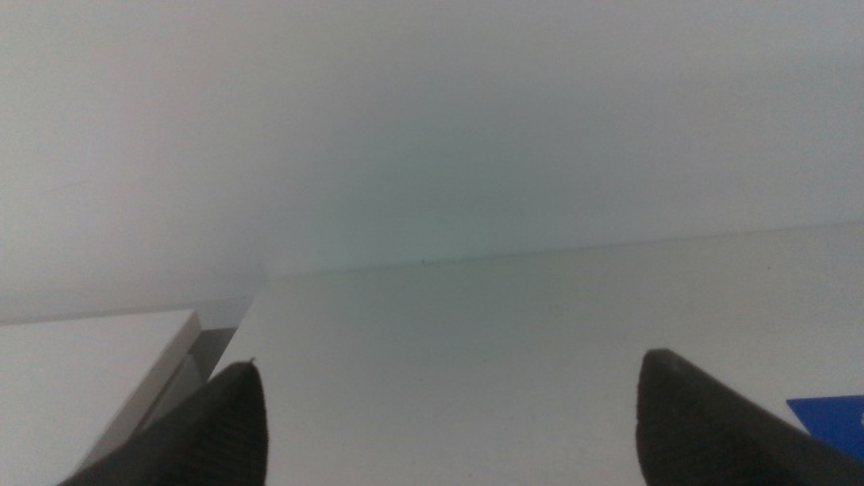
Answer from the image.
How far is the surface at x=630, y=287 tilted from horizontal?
roughly 0°
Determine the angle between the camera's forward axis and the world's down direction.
roughly 67°
